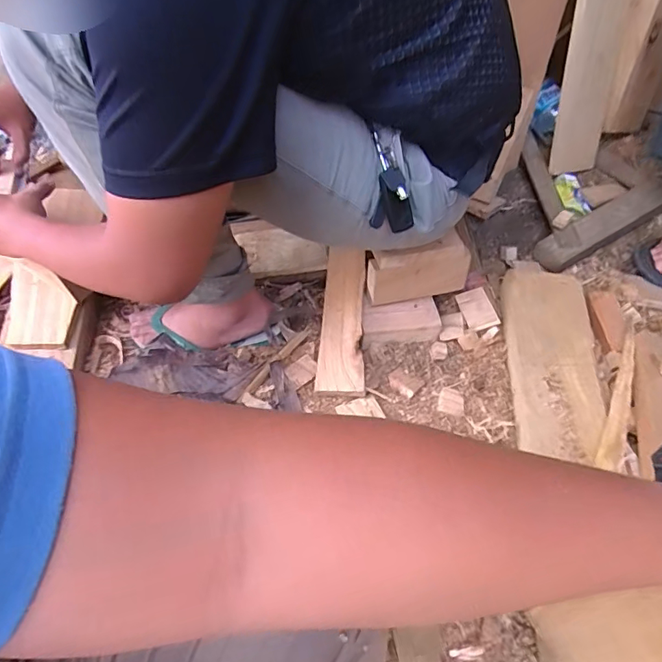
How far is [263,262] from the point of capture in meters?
0.769

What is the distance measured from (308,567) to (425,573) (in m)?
0.049

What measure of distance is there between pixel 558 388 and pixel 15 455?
656 millimetres

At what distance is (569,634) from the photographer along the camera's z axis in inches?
16.57

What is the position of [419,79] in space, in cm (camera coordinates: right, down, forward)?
(8.7, -24.6, 45.5)

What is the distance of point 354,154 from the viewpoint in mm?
496

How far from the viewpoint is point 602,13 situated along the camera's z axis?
0.810m

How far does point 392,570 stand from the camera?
0.186m

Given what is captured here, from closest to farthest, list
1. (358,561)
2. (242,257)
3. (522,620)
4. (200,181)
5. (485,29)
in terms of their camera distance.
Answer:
(358,561) < (200,181) < (485,29) < (522,620) < (242,257)

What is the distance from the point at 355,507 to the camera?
0.602 ft

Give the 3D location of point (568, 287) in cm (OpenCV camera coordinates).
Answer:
(38.7, -7.1, 75.7)

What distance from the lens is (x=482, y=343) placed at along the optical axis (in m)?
0.741

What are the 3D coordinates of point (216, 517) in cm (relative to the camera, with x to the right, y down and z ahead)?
(-4.1, 6.7, 16.7)

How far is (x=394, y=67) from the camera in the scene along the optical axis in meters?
0.444

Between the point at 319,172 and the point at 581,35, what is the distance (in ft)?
2.156

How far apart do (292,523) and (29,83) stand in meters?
0.448

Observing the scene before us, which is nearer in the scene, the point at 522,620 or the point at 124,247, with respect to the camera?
the point at 124,247

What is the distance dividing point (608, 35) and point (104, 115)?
2.943ft

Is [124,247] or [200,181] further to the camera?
[124,247]

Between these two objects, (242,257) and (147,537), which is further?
(242,257)

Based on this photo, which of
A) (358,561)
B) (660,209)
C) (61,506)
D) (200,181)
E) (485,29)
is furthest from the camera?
(660,209)

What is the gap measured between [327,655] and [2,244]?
62.8 centimetres

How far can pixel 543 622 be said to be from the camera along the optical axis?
45.3 centimetres
